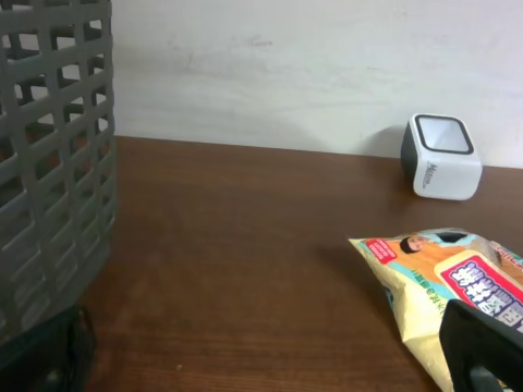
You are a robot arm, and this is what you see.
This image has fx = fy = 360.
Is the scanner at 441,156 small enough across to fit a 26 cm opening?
yes
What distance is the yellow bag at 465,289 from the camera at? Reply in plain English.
The distance between the lens and the yellow bag at 465,289 is 29.7 cm.
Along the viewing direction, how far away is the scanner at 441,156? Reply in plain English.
The distance between the lens and the scanner at 441,156 is 48.9 cm.
